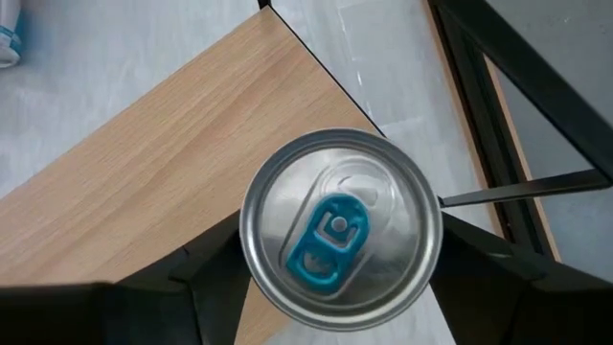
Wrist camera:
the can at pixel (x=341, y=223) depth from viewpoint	80 mm
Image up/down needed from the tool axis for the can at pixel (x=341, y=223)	Up
